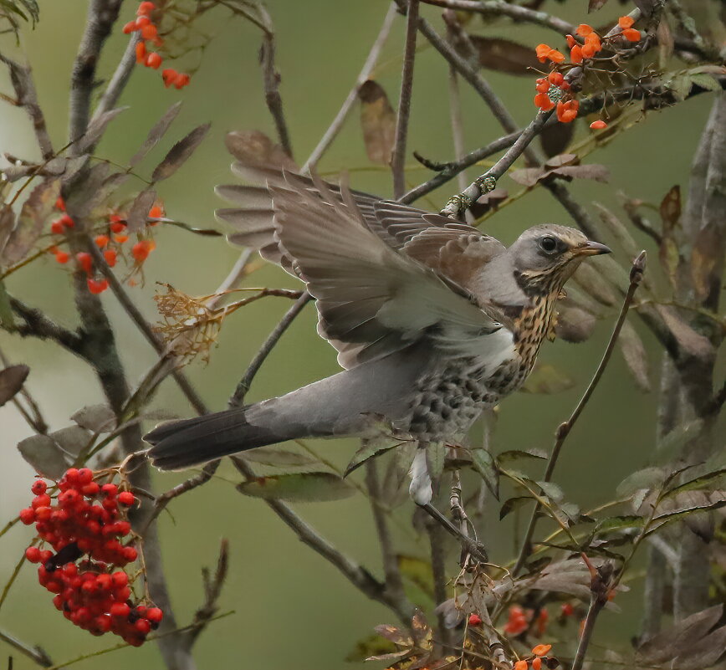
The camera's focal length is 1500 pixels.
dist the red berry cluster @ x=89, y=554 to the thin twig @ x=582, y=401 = 261 millimetres
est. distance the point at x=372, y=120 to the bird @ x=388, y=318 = 157 millimetres
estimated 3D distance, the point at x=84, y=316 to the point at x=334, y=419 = 172 millimetres
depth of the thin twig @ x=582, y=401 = 662 millimetres
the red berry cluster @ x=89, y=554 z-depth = 747 millimetres
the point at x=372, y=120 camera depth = 883 millimetres
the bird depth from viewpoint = 779 millimetres
